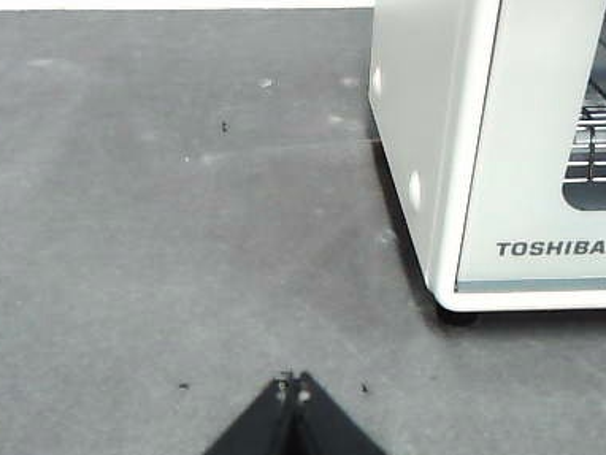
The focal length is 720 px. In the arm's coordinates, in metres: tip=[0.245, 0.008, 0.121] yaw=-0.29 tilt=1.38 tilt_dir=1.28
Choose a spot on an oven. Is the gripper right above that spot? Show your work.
Oven: at (578, 91)
Where the gripper would land: below the image
Gap right in the image ≈ 0.092 m
Gap up in the image ≈ 0.137 m
Image right, in the arm's axes = (cos(yaw), sin(yaw)) = (cos(-0.29), sin(-0.29)) = (0.958, -0.286)
Image up, in the arm's axes = (-sin(yaw), cos(yaw)) = (0.286, 0.958)
Move = gap right × image right + gap up × image up = 0.092 × (0.958, -0.286) + 0.137 × (0.286, 0.958) = (0.127, 0.105) m
Goal = tip + move = (0.245, 0.008) + (0.127, 0.105) = (0.372, 0.113) m
Length of the move = √(0.127² + 0.105²) = 0.165 m
Lined up (within 0.02 m)? 0.165 ≥ 0.02, so no
